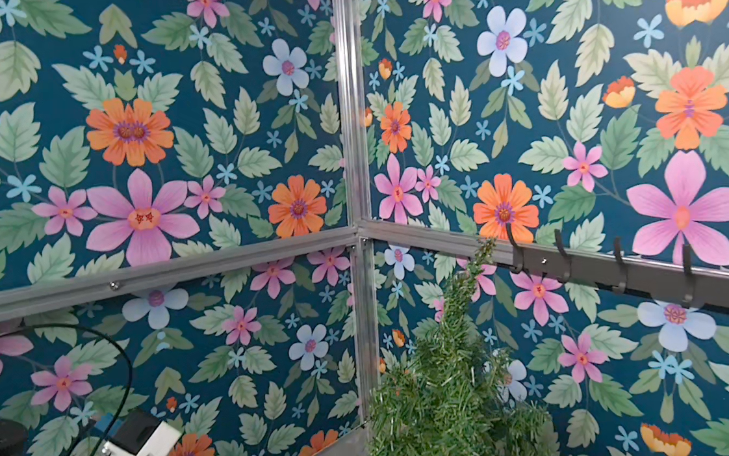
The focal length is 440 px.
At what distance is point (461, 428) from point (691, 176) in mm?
372

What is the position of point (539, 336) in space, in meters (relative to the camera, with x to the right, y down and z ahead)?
(0.280, 0.160, 0.654)

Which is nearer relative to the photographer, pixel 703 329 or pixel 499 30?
pixel 703 329

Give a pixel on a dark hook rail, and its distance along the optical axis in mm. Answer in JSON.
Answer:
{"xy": [694, 284], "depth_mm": 442}

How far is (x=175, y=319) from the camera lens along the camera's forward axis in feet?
2.487

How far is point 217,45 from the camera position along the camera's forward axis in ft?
2.472

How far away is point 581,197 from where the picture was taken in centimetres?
56.5

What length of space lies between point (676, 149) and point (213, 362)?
771mm

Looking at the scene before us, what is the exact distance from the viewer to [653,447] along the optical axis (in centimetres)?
53.7

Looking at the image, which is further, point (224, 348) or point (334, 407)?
point (334, 407)

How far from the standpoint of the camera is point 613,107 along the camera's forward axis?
0.512 metres

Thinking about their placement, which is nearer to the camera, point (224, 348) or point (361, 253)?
point (224, 348)

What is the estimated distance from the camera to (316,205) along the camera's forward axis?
896 millimetres

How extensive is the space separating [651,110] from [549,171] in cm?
14.9

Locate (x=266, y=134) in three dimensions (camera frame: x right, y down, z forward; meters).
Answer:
(-0.167, -0.155, 0.820)

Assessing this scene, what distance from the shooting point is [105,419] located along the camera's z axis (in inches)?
28.00

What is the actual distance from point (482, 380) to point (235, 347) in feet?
1.709

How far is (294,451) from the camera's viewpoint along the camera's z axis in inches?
36.24
